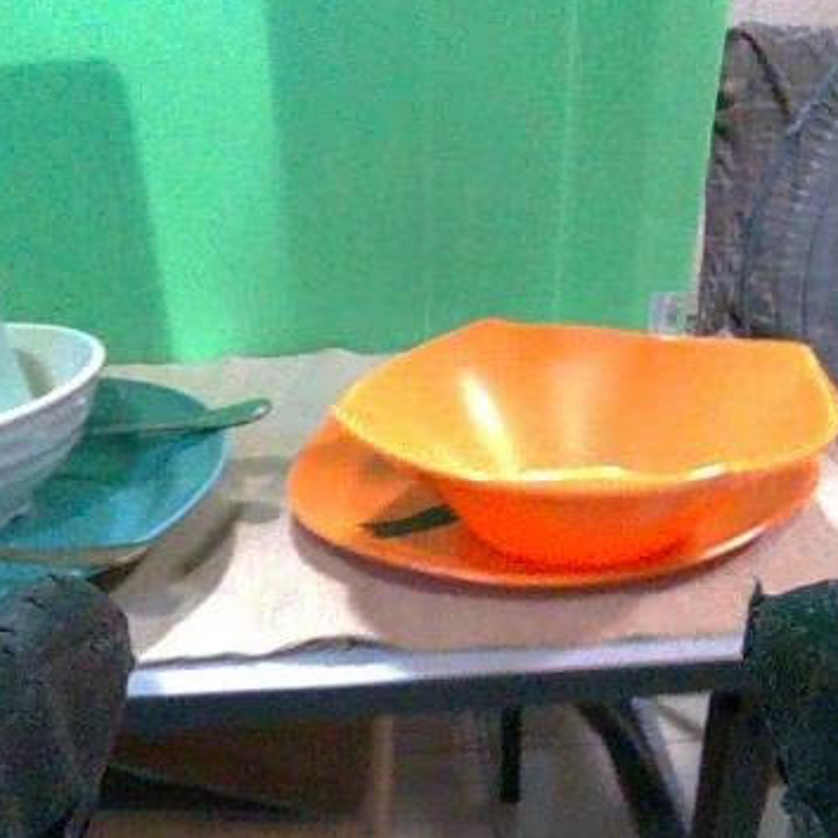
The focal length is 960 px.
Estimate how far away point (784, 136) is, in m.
0.662
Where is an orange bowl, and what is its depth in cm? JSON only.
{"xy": [588, 448], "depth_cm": 42.4}
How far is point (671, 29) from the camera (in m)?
0.520
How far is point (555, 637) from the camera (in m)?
0.333
